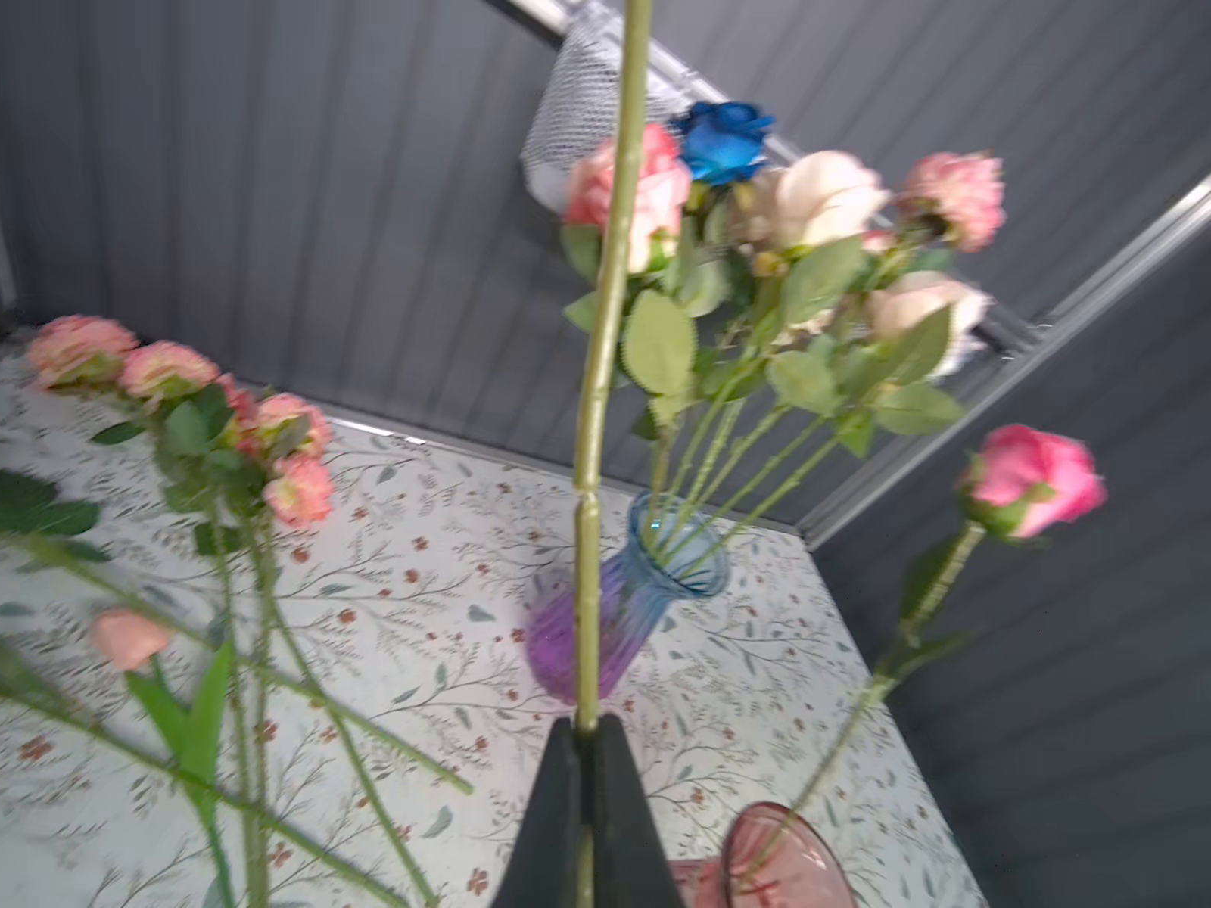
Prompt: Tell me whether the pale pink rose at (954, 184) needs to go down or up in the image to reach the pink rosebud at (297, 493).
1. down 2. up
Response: 1

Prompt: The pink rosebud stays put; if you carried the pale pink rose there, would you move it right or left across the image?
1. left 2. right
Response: 1

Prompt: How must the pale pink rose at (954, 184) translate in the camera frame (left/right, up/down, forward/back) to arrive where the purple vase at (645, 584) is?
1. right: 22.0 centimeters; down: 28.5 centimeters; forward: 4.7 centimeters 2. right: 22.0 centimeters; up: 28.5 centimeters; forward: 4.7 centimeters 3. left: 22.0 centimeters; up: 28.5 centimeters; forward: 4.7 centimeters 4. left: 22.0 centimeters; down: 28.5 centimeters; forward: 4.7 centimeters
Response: 4

